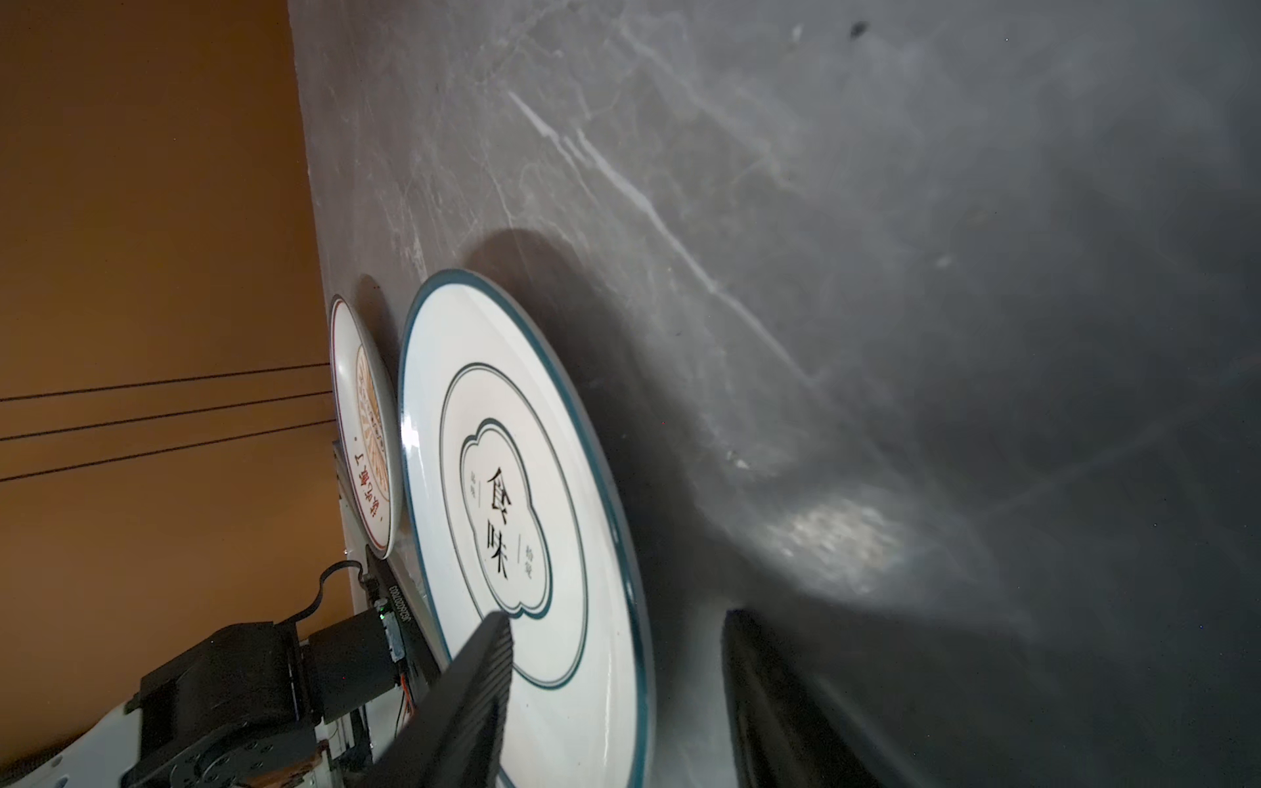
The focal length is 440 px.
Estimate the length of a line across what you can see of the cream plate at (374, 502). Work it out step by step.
Physical size ≈ 16.5 cm
Opposite edges: (354, 311), (383, 557)
Size in pixels = √((383 − 354)² + (557 − 311)²) = 248 px
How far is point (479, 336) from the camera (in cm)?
15.6
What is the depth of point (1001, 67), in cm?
5.3
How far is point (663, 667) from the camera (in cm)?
11.6
